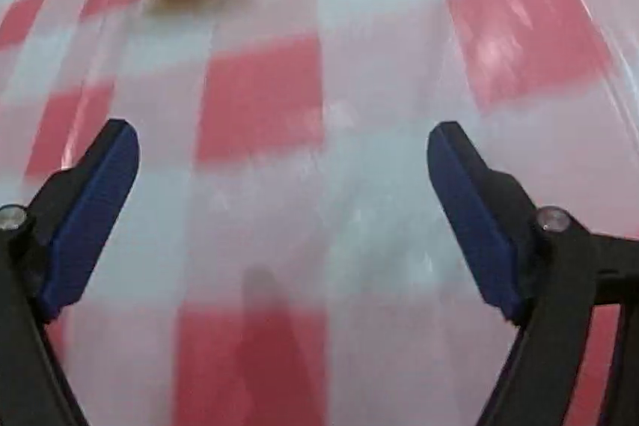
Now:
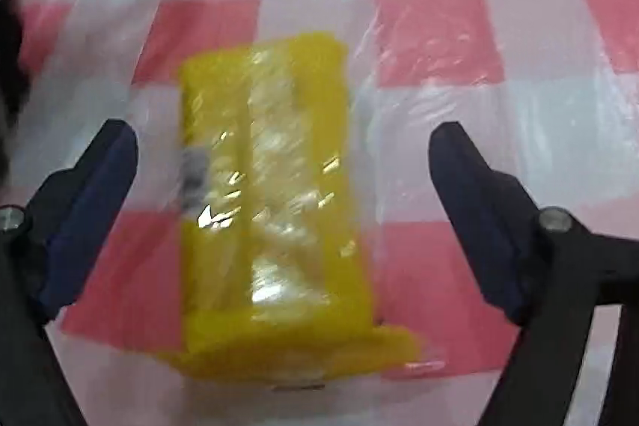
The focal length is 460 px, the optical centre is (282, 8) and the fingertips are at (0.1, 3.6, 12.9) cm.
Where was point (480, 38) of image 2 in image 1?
[575, 20]
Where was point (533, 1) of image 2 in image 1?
out of view
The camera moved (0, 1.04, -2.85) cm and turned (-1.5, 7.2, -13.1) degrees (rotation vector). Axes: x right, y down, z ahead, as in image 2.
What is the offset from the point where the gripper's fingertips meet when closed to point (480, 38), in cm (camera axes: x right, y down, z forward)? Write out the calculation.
Same point in image 1: (575, 20)
Lens distortion: too large to triangulate
Estimated depth ~ 18.7 cm
Right of the camera ~ 8.6 cm
Down from the camera ~ 1.3 cm
From the fingertips = (right, down, depth) - fingertips = (8.6, 1.3, 18.7) - (0.1, 3.6, 12.9) = (8.5, -2.3, 5.8) cm
Between the fingers? no
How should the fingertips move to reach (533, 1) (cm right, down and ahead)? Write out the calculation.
Same point in image 1: out of view, so can't triangulate
Estimated depth ~ 19.7 cm
Right of the camera ~ 12.1 cm
Down from the camera ~ -0.4 cm
From the fingertips = (right, down, depth) - fingertips = (12.1, -0.4, 19.7) - (0.1, 3.6, 12.9) = (12.0, -4.0, 6.8) cm
Between the fingers? no
